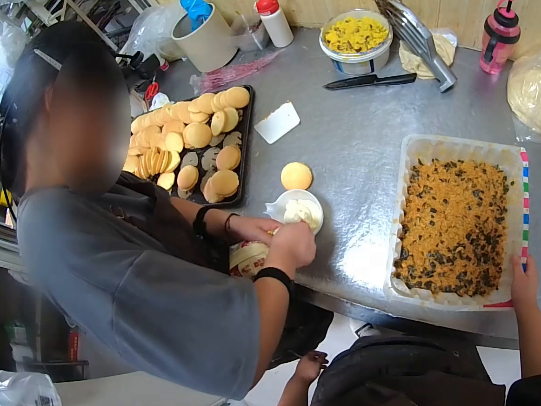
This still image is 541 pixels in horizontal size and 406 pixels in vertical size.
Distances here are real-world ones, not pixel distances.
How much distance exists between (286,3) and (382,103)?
480 millimetres

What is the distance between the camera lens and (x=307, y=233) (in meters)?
0.527

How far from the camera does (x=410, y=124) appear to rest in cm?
64.0

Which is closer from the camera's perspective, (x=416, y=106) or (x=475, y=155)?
(x=475, y=155)

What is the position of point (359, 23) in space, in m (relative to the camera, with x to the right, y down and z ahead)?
(0.228, -0.508, 0.669)

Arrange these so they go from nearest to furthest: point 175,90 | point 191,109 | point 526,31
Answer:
point 526,31 < point 191,109 < point 175,90

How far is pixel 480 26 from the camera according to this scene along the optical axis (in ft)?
1.684

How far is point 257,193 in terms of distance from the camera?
0.779 metres

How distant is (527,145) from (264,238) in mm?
688

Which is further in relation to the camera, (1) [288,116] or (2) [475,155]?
(1) [288,116]

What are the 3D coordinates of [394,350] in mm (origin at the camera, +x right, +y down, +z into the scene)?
(186, 251, 396)

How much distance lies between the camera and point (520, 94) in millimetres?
474

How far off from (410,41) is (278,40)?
0.438 metres

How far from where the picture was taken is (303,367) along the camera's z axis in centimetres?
60.3

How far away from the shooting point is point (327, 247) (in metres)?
0.675

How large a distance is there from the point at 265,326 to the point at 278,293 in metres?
0.068

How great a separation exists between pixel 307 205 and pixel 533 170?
59.1 cm

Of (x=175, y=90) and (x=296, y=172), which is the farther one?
(x=175, y=90)

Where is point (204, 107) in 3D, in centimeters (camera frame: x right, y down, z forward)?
(-22.5, -29.9, 88.2)

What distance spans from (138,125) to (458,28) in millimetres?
1155

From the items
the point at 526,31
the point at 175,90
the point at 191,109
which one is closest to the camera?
the point at 526,31

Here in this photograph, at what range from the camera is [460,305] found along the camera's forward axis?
17.19 inches

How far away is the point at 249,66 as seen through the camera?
89.3 cm
